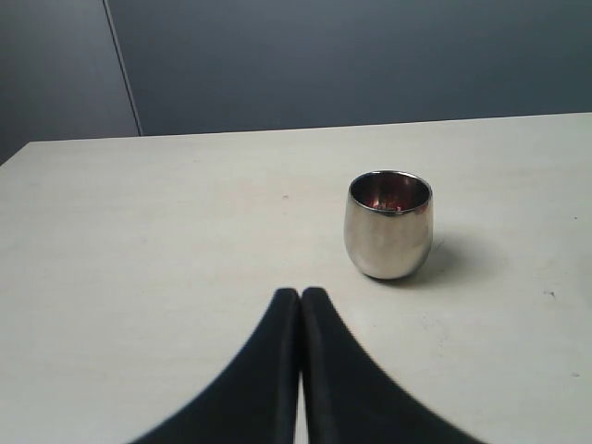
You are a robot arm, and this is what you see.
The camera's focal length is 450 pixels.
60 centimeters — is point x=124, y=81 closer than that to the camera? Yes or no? no
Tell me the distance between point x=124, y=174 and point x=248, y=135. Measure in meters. 0.200 meters
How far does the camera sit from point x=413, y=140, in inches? 26.7 inches
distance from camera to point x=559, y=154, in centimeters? 60.7 centimeters
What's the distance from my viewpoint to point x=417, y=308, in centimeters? 38.2 centimeters
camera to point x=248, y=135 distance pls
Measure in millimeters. 728 millimeters
